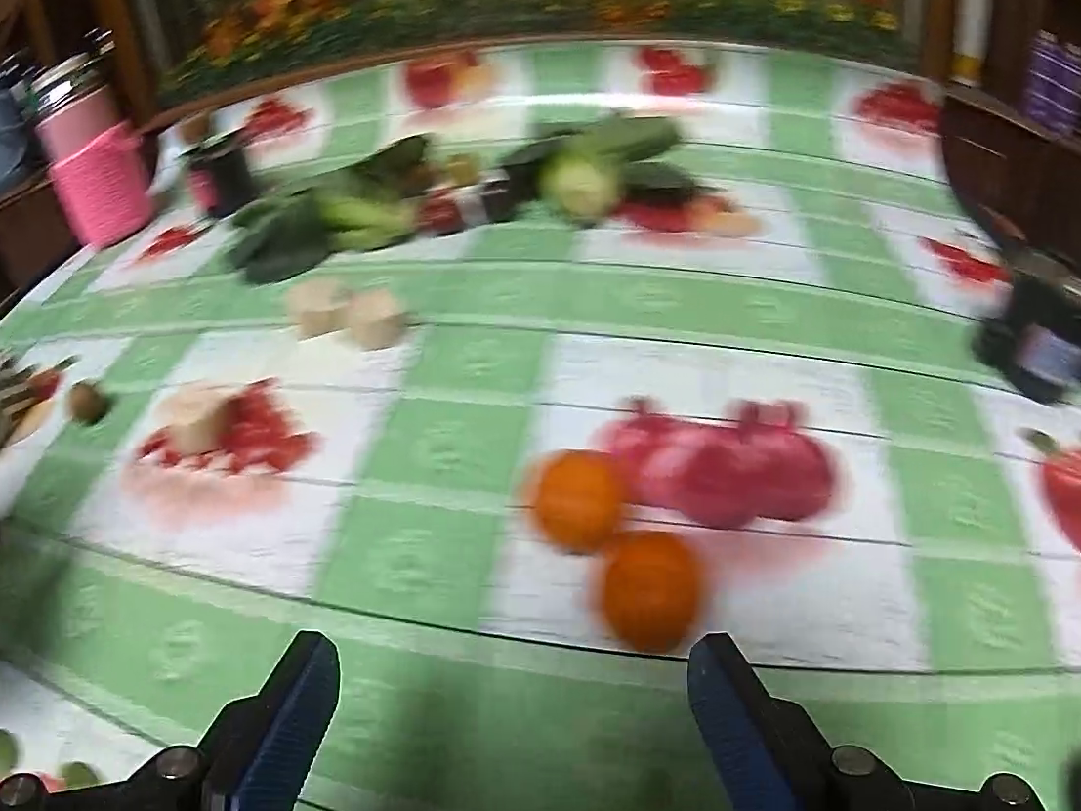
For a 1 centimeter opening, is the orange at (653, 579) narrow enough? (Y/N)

N.

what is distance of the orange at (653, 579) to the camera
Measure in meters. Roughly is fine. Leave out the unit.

0.15

